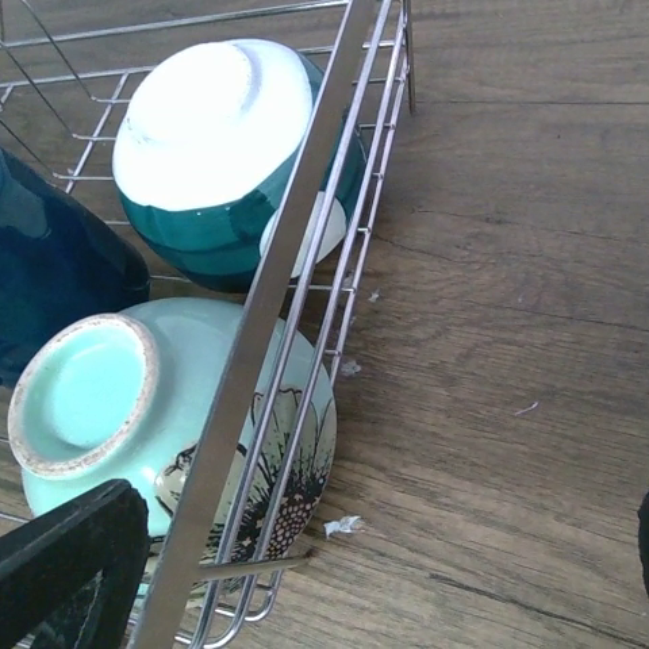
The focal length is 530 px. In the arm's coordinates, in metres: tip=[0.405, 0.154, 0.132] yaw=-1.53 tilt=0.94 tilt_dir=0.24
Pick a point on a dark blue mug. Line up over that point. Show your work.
Dark blue mug: pixel (39, 264)
Spot straight below the gripper: (473, 557)
Error right in the picture: about -0.150 m
Error up in the picture: about 0.100 m
Picture right, in the arm's axes = (cos(yaw), sin(yaw)) = (cos(-1.53), sin(-1.53)) = (0.041, -0.999)
Picture up, in the arm's axes = (-sin(yaw), cos(yaw)) = (0.999, 0.041)
Move = error right * picture right + error up * picture up = -0.150 * (0.041, -0.999) + 0.100 * (0.999, 0.041) = (0.094, 0.154) m
Goal = tip + move = (0.405, 0.154) + (0.094, 0.154) = (0.499, 0.308) m
Distance to move = sqrt(0.094^2 + 0.154^2) = 0.180 m
Lined up before the move (within 0.02 m)? 0.180 >= 0.02, so no
